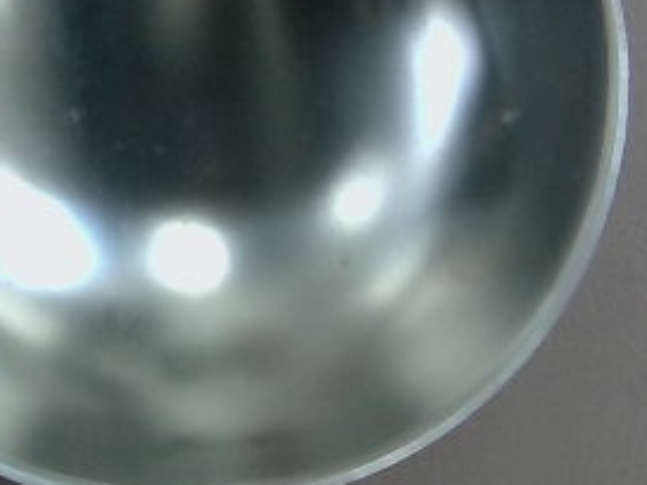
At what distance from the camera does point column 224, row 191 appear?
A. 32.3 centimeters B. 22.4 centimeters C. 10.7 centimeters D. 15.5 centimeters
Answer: D
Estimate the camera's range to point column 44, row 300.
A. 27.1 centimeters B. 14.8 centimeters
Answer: B
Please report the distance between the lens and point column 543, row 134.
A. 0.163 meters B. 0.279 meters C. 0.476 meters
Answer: A
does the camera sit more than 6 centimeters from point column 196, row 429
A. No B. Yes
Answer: B
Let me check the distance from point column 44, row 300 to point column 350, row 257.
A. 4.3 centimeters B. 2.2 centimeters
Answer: A
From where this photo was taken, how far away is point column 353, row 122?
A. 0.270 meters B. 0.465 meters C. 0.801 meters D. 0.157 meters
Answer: D
